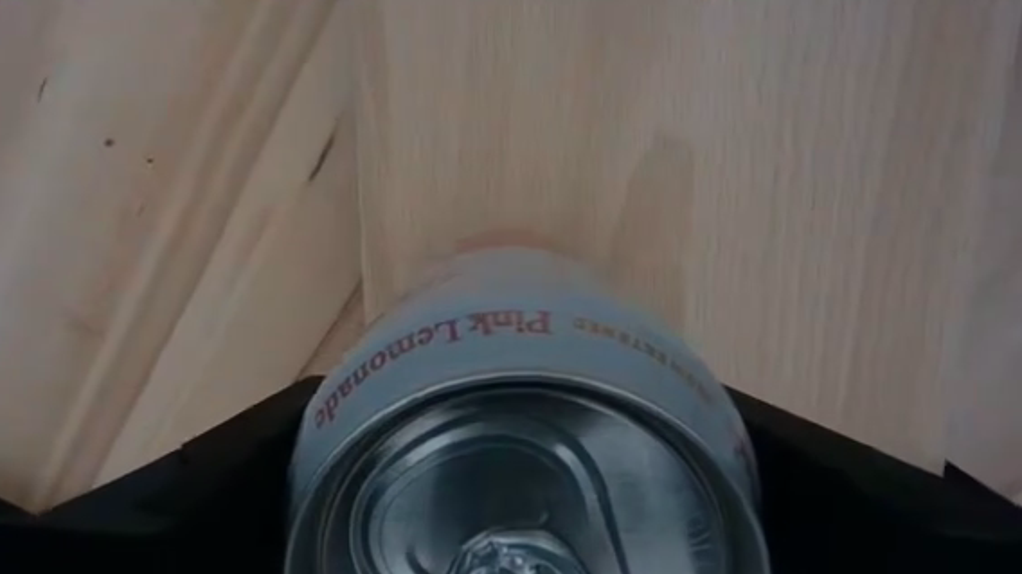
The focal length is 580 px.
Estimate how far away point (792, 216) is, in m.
0.191
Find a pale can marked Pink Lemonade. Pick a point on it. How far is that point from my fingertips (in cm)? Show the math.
Where the fingertips would meet: at (513, 408), depth ≈ 11.0 cm
Pale can marked Pink Lemonade: at (528, 447), depth ≈ 7.4 cm
Forward = object depth − fingertip depth = 7.4 − 11.0 = -3.6 cm
Right of the fingertips ≈ -0.1 cm
Down from the fingertips ≈ -0.1 cm
Distance = √(forward² + right² + down²) = √((-3.6)² + (-0.1)² + (-0.1)²) = 3.6 cm
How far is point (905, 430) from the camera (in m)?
0.206
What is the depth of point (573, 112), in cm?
18.7
